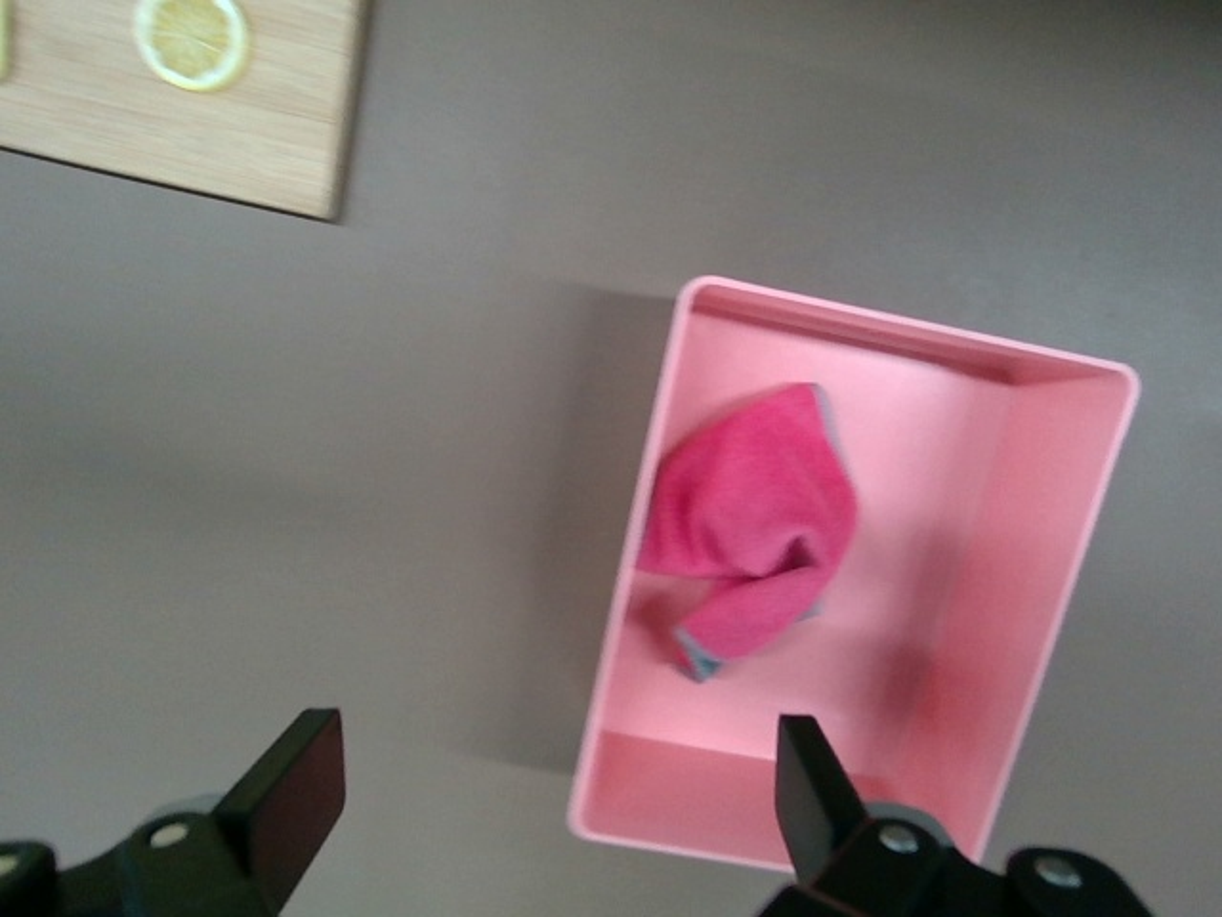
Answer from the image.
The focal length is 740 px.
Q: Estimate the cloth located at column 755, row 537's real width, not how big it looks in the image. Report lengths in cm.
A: 14.5
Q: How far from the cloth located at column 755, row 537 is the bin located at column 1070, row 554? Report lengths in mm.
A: 171
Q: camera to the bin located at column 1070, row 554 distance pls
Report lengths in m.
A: 0.404
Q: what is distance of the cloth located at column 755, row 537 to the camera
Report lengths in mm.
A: 441
